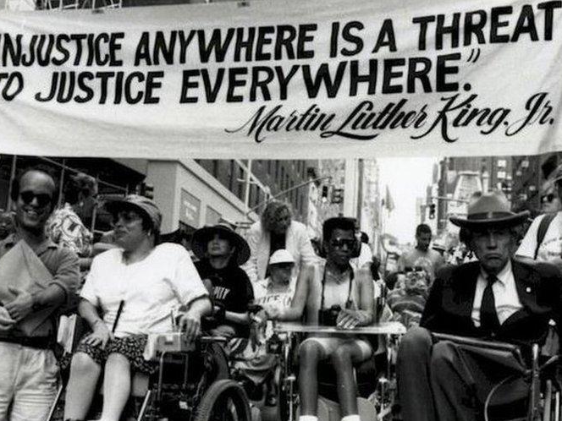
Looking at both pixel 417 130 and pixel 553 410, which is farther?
pixel 417 130

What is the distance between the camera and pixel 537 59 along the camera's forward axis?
18.0ft

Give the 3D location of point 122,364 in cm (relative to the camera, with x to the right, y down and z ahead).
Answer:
(-85, 83, 466)

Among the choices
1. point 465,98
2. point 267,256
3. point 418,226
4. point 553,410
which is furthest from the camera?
point 418,226

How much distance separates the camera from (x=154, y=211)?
527 cm

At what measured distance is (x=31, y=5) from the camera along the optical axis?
19.5 m

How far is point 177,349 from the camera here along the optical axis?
15.5ft

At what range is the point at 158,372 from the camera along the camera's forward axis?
4.74 m

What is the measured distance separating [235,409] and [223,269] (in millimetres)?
2009

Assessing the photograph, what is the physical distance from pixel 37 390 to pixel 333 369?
1.87 meters

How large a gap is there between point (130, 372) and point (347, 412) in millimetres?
1416

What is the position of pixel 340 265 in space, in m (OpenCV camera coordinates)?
(0.43, 0.40, 6.34)

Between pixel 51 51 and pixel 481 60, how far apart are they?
3.13 m

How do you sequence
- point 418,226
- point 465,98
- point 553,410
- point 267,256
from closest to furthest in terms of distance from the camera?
1. point 553,410
2. point 465,98
3. point 267,256
4. point 418,226

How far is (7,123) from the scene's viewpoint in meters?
6.45

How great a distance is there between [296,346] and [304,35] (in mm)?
2144

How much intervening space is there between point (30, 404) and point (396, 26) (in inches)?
132

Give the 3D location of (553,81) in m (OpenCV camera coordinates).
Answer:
(1.69, -0.80, 5.40)

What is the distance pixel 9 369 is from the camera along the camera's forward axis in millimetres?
4846

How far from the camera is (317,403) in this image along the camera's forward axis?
215 inches

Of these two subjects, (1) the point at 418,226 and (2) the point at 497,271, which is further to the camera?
(1) the point at 418,226

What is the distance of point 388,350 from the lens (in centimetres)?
589

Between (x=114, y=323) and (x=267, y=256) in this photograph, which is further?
(x=267, y=256)
